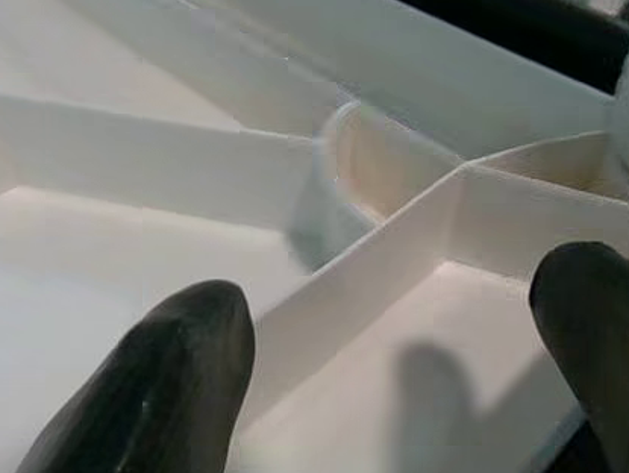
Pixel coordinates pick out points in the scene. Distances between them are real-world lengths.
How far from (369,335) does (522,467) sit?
43 mm

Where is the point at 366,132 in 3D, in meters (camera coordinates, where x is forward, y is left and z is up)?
(0.172, -0.015, 0.029)

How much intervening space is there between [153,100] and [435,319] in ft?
0.435

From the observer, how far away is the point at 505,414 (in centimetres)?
12.6

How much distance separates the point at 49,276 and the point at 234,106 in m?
0.088

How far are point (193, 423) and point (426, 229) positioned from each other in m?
0.089

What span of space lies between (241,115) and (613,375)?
0.163 metres

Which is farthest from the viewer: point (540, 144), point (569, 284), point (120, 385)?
point (540, 144)

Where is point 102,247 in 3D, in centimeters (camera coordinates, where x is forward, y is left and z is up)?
(17.0, 5.7, -0.3)

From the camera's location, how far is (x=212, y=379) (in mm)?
77

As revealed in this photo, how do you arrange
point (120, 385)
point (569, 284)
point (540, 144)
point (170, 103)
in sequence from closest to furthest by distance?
1. point (120, 385)
2. point (569, 284)
3. point (540, 144)
4. point (170, 103)

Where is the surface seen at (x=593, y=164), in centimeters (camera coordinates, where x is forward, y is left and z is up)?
(15.2, -7.1, 1.8)

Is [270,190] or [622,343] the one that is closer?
[622,343]

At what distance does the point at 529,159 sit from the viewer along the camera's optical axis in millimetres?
150

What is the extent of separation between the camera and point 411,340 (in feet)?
0.463

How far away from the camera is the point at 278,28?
0.748 feet

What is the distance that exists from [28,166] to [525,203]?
141mm

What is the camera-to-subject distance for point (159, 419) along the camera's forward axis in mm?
65

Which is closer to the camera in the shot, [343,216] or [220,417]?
[220,417]

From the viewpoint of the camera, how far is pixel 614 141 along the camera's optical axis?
0.146 m

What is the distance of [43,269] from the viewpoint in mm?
163

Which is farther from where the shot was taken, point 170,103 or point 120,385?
point 170,103

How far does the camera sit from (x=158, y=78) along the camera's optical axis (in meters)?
0.232
